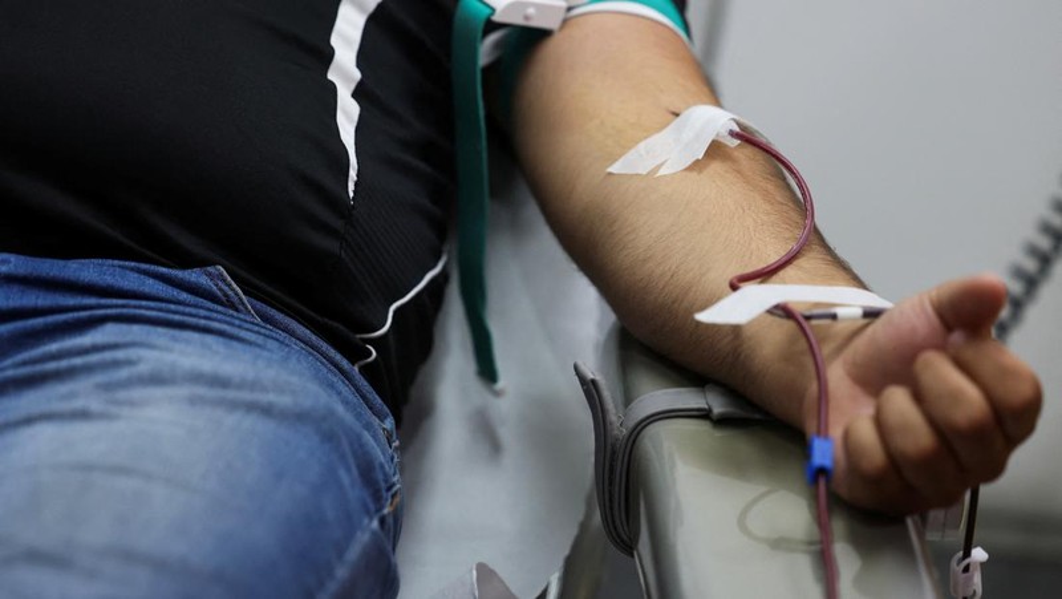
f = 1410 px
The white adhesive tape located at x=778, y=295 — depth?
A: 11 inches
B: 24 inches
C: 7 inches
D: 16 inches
B
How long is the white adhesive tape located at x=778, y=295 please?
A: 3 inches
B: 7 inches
A
